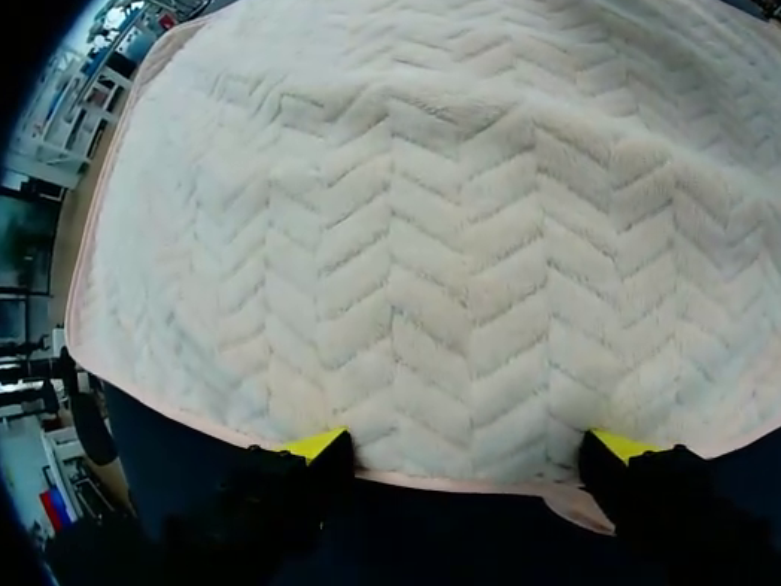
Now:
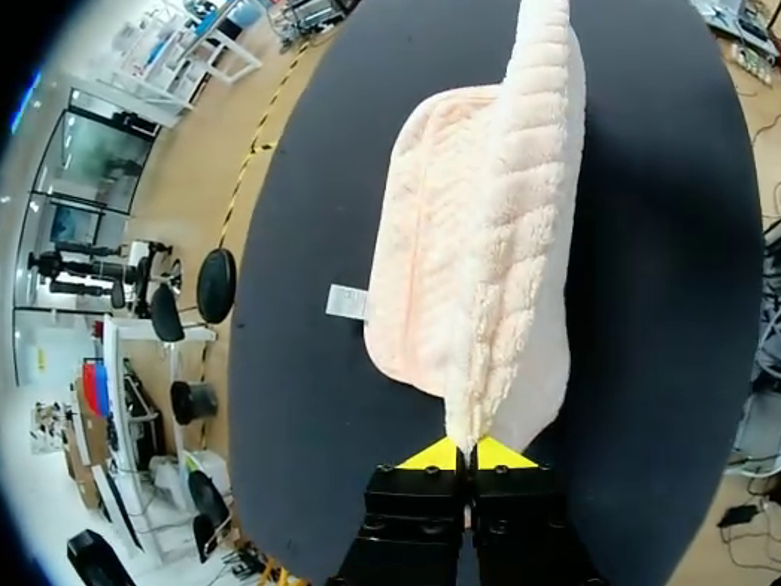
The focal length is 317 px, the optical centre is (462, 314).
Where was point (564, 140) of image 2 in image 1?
moved
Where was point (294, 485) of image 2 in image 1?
out of view
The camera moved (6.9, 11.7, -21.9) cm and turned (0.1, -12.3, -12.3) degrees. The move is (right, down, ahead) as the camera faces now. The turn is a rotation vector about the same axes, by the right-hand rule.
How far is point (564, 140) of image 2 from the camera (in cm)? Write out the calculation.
In image 1: it moved, so can't triangulate
Depth by eye ~ 9.8 cm
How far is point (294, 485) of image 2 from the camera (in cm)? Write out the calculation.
In image 1: out of view, so can't triangulate
Depth by eye ~ 33.5 cm
